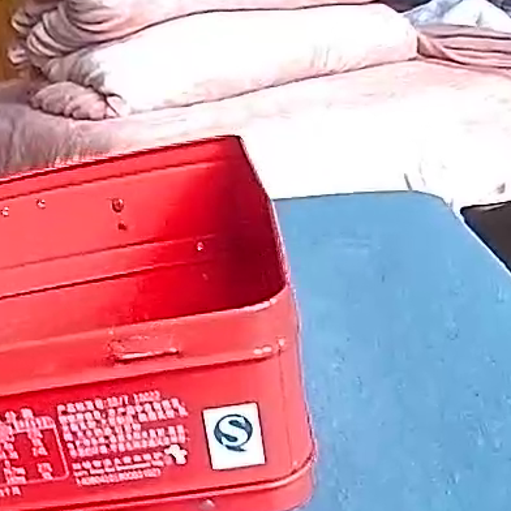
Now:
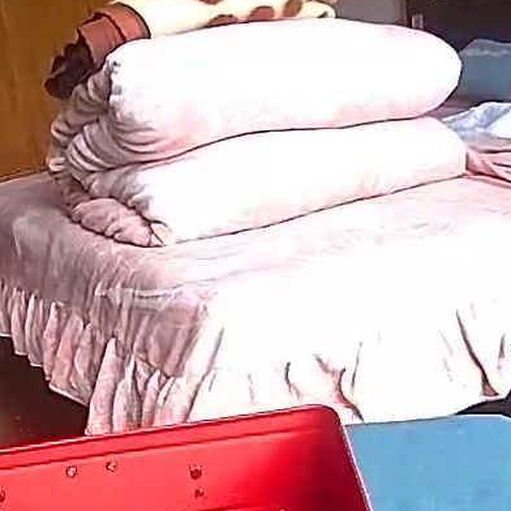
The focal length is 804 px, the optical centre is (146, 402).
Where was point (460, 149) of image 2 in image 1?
[412, 33]
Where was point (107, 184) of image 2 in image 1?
[65, 67]
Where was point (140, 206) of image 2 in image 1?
[95, 83]
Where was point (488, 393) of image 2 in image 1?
hidden
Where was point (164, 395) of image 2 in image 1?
hidden
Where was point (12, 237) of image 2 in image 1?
out of view
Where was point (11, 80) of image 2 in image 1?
out of view
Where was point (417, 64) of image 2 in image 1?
out of view
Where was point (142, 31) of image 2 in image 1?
out of view
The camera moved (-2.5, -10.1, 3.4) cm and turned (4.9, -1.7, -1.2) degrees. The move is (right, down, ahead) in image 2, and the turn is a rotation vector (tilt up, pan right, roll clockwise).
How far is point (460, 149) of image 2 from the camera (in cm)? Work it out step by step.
Match in image 1: (412, 33)
Lens distortion: too large to triangulate
Depth ≈ 133.6 cm
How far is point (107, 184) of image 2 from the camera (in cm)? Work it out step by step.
Match in image 1: (65, 67)
Lens distortion: too large to triangulate
Depth ≈ 130.3 cm
